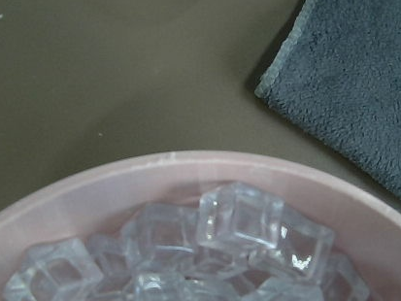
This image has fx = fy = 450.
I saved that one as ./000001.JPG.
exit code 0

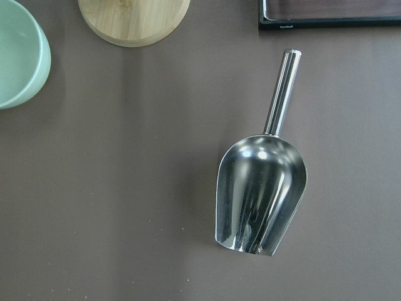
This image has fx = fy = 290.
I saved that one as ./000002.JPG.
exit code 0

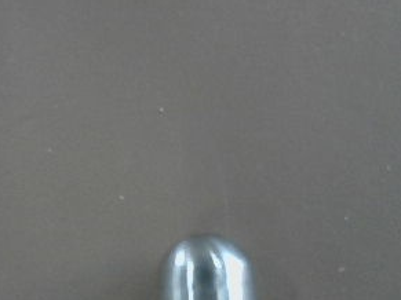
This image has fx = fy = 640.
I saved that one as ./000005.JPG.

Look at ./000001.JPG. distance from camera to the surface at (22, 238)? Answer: 13.7 centimeters
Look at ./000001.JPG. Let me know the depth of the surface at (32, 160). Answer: 22.0 centimeters
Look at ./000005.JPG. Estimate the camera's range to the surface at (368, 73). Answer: 17.9 centimeters
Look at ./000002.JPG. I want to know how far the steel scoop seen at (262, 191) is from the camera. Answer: 34.3 centimeters
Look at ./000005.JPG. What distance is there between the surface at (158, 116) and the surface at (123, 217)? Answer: 3.0 centimeters
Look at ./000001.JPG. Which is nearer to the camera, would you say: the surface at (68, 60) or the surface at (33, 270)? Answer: The surface at (33, 270)
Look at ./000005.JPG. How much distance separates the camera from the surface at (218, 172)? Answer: 17.5 centimeters
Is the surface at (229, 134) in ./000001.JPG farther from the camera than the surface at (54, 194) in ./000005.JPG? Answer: Yes
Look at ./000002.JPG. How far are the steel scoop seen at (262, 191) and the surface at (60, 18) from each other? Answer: 34.7 centimeters
